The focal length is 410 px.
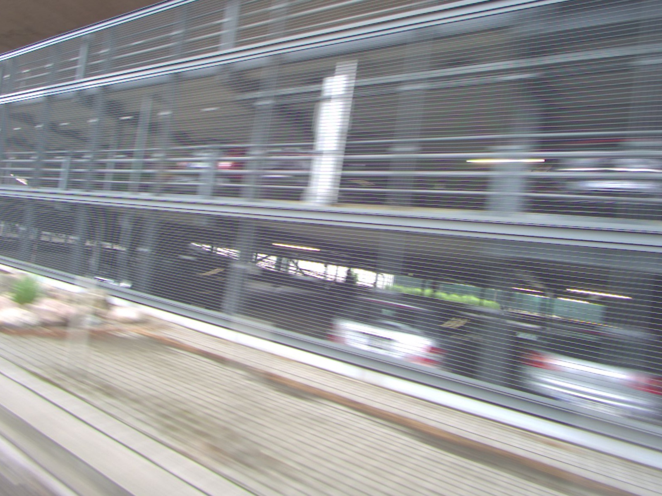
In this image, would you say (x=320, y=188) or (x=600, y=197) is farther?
(x=320, y=188)

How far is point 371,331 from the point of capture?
5.87 metres

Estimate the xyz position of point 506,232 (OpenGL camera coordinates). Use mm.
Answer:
(1961, 164, -4676)

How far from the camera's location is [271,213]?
6295 mm

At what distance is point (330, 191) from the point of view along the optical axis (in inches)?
232

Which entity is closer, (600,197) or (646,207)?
(646,207)

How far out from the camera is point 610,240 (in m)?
4.22

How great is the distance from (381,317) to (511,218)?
1.93m

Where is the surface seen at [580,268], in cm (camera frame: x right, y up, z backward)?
(283, -22, -476)

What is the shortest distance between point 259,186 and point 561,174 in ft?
13.7

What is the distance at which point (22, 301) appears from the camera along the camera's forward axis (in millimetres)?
5838

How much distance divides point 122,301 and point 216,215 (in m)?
2.82

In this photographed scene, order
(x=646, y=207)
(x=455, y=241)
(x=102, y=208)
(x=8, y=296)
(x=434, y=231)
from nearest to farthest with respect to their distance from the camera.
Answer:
(x=646, y=207)
(x=434, y=231)
(x=455, y=241)
(x=8, y=296)
(x=102, y=208)

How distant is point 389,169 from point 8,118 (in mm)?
12076

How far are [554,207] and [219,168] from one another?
5076 millimetres

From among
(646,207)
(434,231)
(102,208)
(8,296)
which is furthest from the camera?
(102,208)

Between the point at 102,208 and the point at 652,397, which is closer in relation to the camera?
the point at 652,397

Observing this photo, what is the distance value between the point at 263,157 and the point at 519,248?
4034 mm

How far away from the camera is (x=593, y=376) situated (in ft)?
17.6

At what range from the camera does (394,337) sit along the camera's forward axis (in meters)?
5.70

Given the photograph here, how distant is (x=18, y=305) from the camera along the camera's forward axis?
561cm

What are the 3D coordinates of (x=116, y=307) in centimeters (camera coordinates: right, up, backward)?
(-426, -112, -787)

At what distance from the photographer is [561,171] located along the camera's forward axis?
4.59 metres
